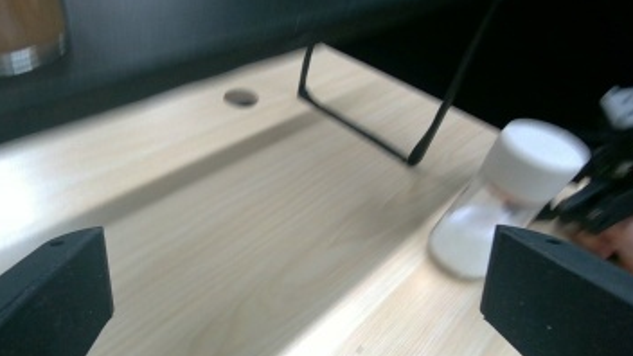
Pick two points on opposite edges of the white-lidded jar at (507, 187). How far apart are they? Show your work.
Physical size ≈ 15.5 cm
Edges: (441, 267), (558, 128)
Apparent size = √((558 - 441)² + (267 - 128)²) = 182 px
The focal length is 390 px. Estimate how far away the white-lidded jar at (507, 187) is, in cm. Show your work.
Distance from the camera = focal length × physical size / apparent size = 390 × 15.5 / 182 = 33.2 cm
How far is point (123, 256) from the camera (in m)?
0.355
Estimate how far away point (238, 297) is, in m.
0.338
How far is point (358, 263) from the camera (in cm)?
37.9
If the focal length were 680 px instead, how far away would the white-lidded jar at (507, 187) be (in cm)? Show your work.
Distance from the camera = focal length × physical size / apparent size = 680 × 15.5 / 182 = 57.9 cm
